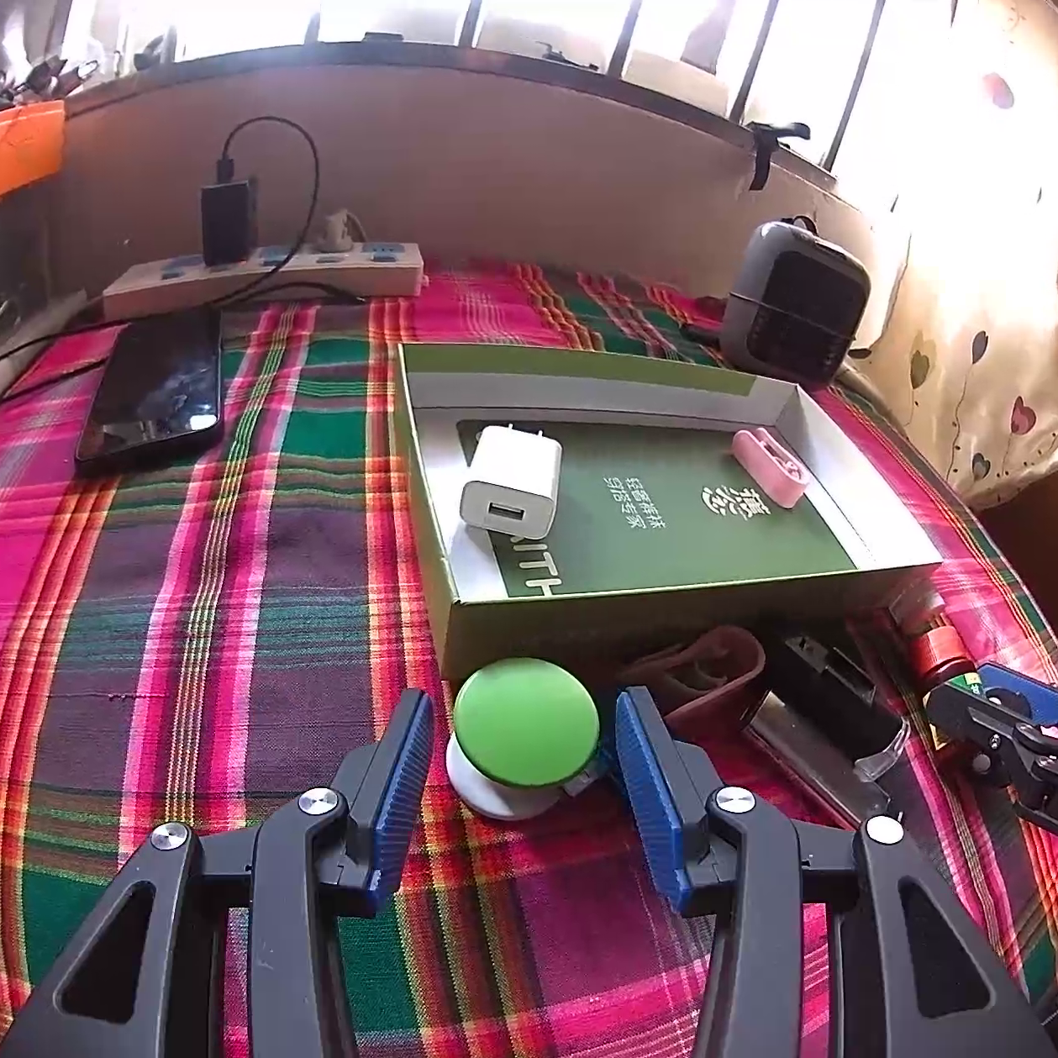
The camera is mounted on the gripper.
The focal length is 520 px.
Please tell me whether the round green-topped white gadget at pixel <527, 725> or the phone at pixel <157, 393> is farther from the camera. The phone
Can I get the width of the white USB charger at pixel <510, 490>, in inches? ~1.3 in
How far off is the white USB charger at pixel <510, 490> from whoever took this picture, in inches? ~6.9 in
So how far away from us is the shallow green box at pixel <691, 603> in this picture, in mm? ~146 mm
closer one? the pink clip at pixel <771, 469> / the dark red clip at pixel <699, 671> The dark red clip
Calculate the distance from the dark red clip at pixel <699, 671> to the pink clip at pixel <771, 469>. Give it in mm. ~142 mm
